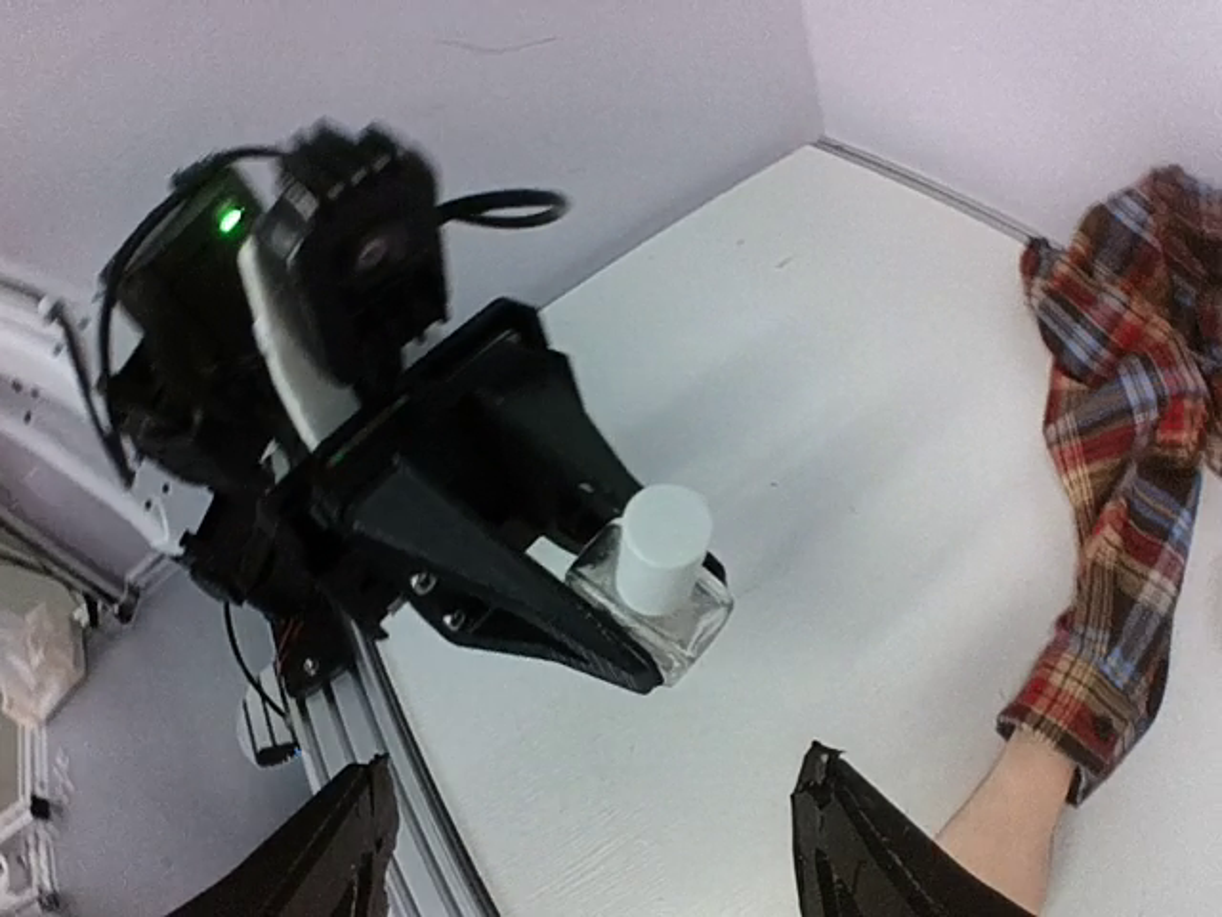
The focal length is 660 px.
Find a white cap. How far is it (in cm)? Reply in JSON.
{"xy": [669, 520], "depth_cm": 12.1}
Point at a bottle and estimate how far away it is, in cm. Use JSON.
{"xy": [642, 572], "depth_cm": 12.5}
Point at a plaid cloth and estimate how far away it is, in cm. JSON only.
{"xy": [1127, 304], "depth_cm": 36.1}
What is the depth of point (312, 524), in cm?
15.8
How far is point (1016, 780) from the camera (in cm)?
27.3
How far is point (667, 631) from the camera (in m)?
0.137
